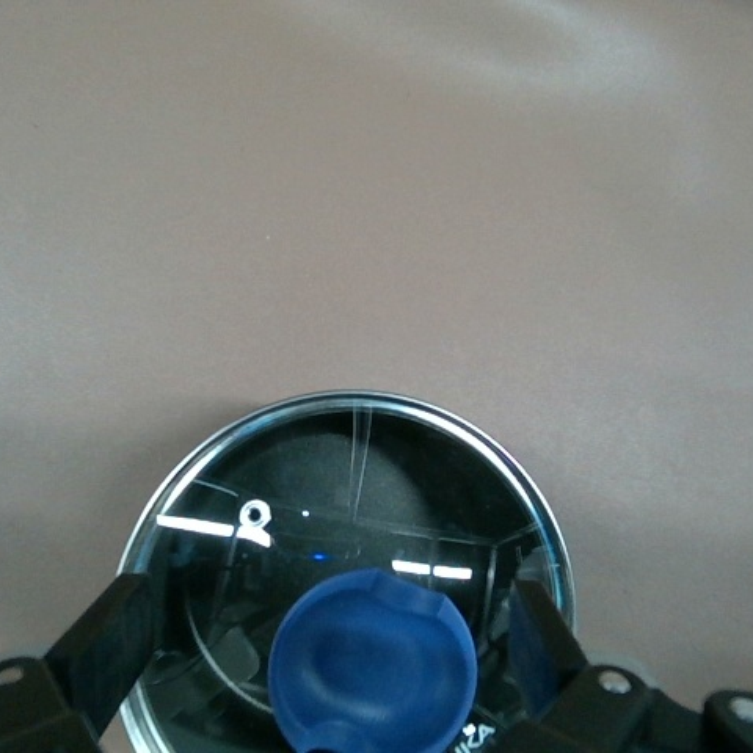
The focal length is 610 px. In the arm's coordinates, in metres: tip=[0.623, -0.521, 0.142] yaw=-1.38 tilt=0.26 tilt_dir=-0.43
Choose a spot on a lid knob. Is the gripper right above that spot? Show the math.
Lid knob: at (375, 667)
Going straight down, the gripper lands at: (330, 609)
Error right in the image: about 0.012 m
Error up in the image: about -0.017 m
Image right, in the arm's axes = (cos(yaw), sin(yaw)) = (cos(-1.38), sin(-1.38)) = (0.190, -0.982)
Image up, in the arm's axes = (-sin(yaw), cos(yaw)) = (0.982, 0.190)
Move = error right * image right + error up * image up = 0.012 * (0.190, -0.982) + (-0.017) * (0.982, 0.190) = (-0.014, -0.015) m
Goal = tip + move = (0.623, -0.521) + (-0.014, -0.015) = (0.609, -0.536) m
Distance to move = sqrt((-0.014)^2 + (-0.015)^2) = 0.021 m
Lined up (within 0.02 m)? 0.021 >= 0.02, so no
